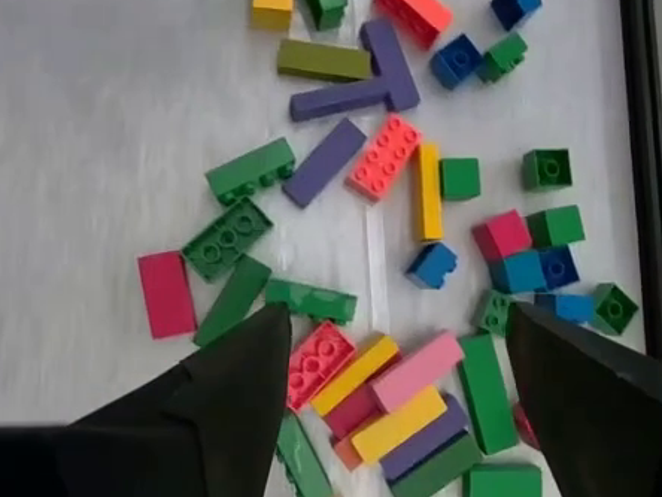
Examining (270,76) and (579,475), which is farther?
(270,76)

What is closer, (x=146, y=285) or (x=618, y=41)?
(x=146, y=285)

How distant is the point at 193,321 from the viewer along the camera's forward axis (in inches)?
13.99

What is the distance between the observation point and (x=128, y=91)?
1.238ft

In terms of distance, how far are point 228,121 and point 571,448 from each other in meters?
0.355

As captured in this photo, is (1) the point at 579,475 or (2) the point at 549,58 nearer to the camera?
(1) the point at 579,475

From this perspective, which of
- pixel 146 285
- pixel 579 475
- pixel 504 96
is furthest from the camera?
pixel 504 96

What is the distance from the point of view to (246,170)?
1.148 ft

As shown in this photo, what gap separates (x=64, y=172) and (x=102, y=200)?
0.114 ft

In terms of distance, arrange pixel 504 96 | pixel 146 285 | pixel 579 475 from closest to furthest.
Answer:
pixel 579 475, pixel 146 285, pixel 504 96

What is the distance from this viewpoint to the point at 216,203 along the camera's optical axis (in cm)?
37.7

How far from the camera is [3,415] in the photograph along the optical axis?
34.5 cm

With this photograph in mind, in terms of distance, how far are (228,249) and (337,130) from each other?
0.125 metres

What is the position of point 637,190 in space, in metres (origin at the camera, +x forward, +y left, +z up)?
(0.424, -0.278, 0.053)

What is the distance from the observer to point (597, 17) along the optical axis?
0.437 metres

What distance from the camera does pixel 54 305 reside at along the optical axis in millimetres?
355

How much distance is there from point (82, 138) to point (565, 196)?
399mm

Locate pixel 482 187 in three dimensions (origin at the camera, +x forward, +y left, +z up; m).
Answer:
(0.404, -0.129, 0.052)

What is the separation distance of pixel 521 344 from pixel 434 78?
358mm

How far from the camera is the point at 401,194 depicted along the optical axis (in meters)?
0.395

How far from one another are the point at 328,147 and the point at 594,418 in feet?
1.065

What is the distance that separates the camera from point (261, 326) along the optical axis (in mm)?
92

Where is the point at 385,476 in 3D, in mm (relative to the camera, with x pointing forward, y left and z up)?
(375, -43, -179)
